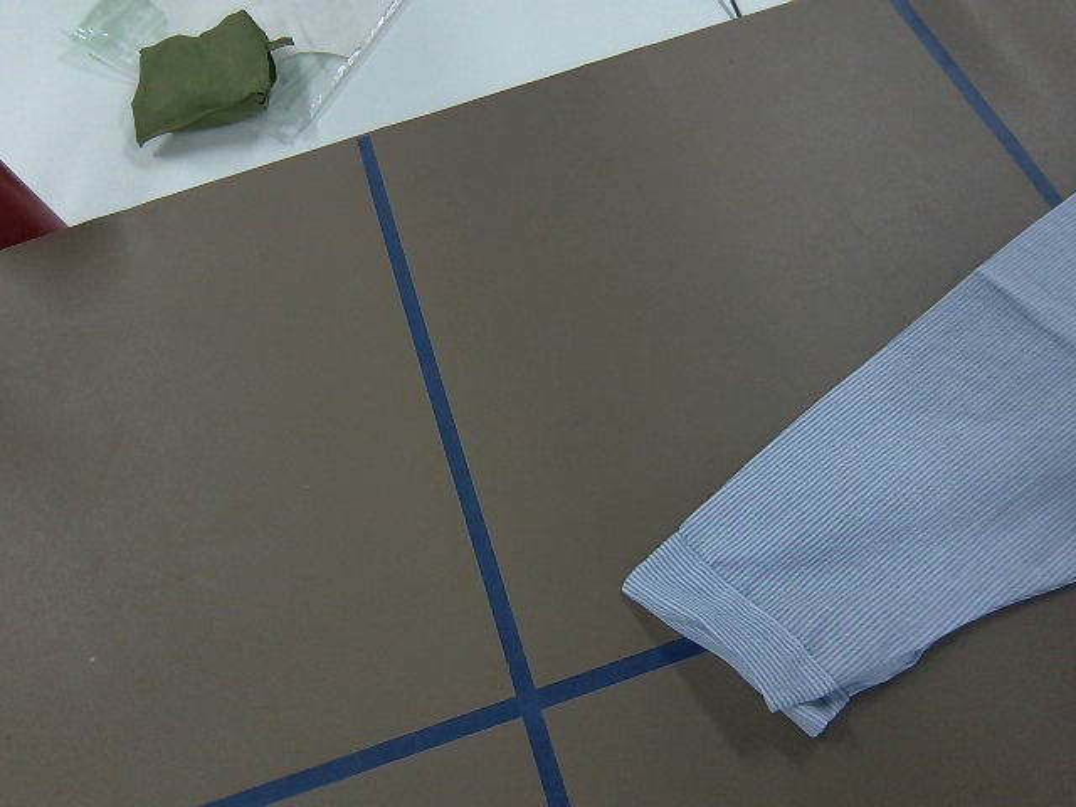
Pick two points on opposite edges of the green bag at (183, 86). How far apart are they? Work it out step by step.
Actual size ≈ 13.0 cm
Edges: (131, 106), (269, 54)
Apparent size = √((269 - 131)² + (106 - 54)²) = 147 px
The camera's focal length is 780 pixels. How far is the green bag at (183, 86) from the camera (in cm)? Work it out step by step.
Distance from the camera = focal length · actual size / apparent size = 780 · 13.0 / 147 = 69.0 cm
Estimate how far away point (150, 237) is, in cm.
53.8
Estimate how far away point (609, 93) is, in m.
0.554
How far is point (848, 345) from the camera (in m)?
0.458
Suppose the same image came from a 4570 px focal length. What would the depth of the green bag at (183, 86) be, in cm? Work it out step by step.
Distance from the camera = focal length · actual size / apparent size = 4570 · 13.0 / 147 = 404.1 cm
